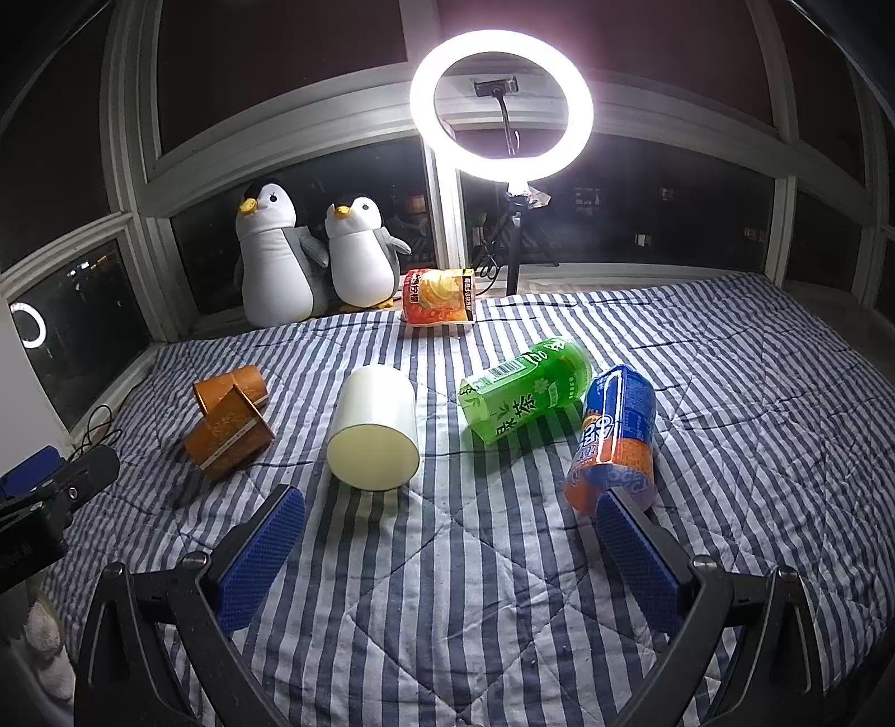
In a mirrored, selfie-style preview of this shot, which way from the green bottle at (548, 377) is the white cup: right or left? right
On a mirror-reversed display of this view, which side of the white cup would the green bottle at (548, 377) show up on, left or right? left
Treating the image as a 2D array with row 0 at the bottom, is the white cup in a lower-numbered row than the orange snack pack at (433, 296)? yes
If the gripper always grabs whichever remaining object is closest to the camera, would it grab the green bottle at (548, 377) earlier than the orange snack pack? yes
If the picture were mirrored top-to-bottom, would the white cup then sit nearer the bottom edge than the orange snack pack? no
